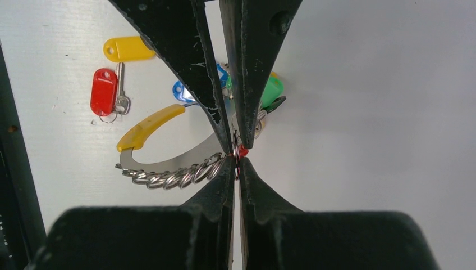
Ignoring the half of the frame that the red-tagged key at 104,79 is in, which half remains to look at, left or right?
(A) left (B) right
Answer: B
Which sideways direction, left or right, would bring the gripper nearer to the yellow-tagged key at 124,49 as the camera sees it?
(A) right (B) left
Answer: B
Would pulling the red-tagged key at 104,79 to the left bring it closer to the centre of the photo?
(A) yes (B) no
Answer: B
